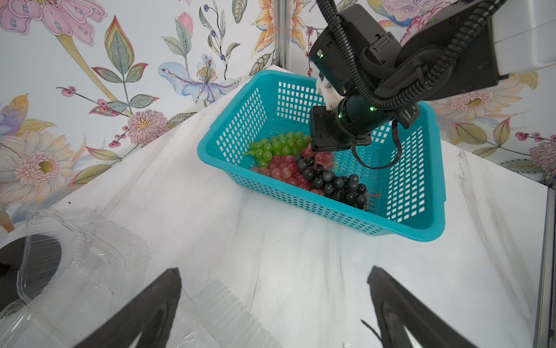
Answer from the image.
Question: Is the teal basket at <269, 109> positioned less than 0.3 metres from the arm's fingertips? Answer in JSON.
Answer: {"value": false}

